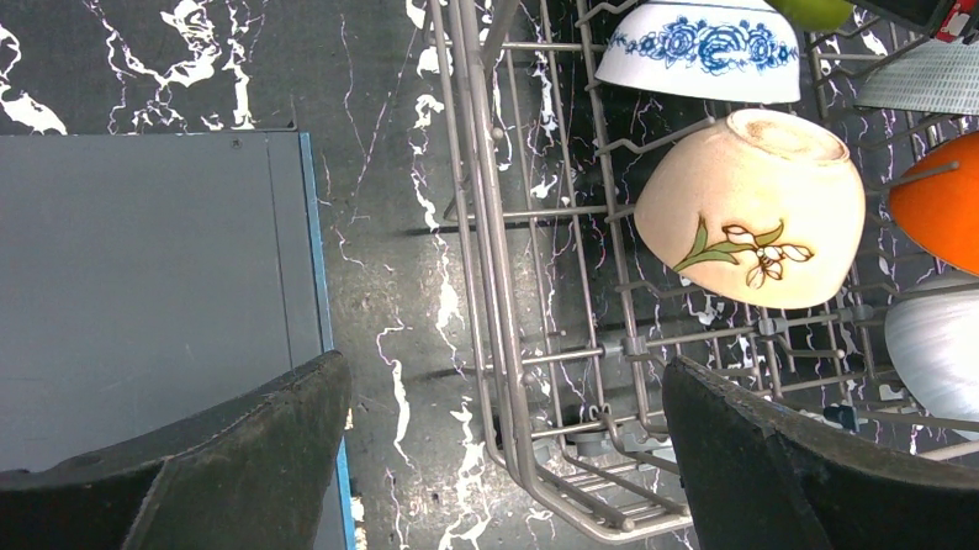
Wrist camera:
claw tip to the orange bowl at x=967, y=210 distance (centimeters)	31
